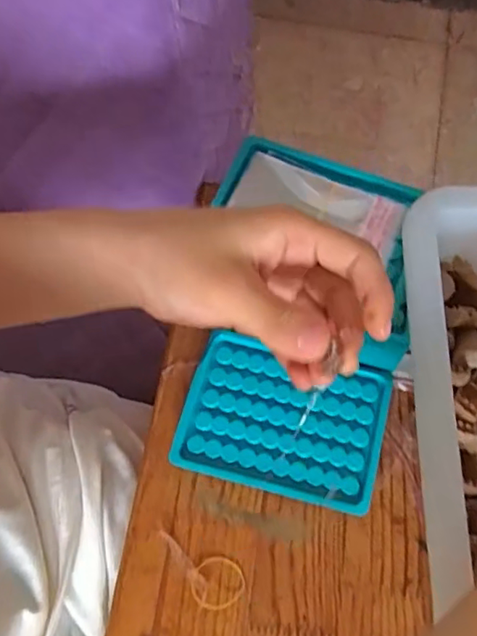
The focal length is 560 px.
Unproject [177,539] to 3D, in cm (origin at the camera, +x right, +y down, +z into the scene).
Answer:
(-3.7, 14.2, 36.8)

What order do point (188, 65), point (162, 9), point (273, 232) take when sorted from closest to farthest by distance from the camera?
1. point (273, 232)
2. point (162, 9)
3. point (188, 65)

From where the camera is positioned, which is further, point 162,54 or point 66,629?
point 66,629

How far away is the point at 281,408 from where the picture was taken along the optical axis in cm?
38.0

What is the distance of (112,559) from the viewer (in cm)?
38.0

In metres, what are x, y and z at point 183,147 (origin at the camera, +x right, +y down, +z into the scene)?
(-0.040, -0.130, 0.429)

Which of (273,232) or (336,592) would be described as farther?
(336,592)

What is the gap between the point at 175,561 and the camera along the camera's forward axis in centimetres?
36.4

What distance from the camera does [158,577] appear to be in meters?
0.363

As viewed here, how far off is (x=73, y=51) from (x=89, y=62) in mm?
11

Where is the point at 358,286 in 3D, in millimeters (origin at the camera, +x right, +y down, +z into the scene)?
(49, -13, 220)

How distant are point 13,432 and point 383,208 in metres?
0.285

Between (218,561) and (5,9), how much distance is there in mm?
359

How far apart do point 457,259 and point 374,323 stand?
0.154 meters

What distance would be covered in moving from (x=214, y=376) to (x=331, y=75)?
97.6cm

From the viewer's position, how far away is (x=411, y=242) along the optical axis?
30.8 cm

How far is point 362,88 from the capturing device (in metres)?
1.158

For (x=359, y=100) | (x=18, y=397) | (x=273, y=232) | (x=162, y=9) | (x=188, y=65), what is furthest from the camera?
(x=359, y=100)

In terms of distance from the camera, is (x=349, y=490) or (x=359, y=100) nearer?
(x=349, y=490)

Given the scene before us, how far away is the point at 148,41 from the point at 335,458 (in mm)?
288

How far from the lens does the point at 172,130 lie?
0.407 metres

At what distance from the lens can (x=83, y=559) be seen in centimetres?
39.3

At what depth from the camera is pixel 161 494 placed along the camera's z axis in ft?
1.245
